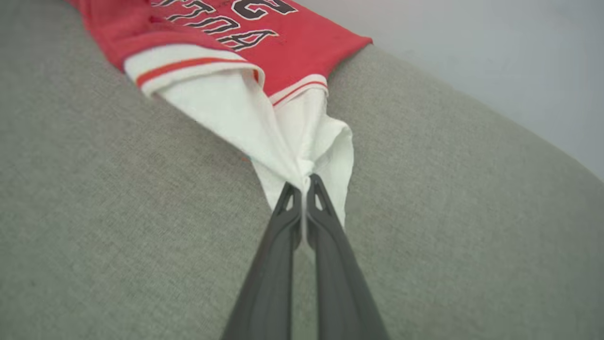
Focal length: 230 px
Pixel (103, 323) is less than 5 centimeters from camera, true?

nope

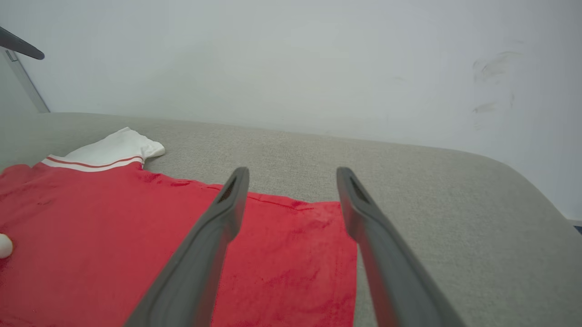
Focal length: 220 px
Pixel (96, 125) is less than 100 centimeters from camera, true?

yep

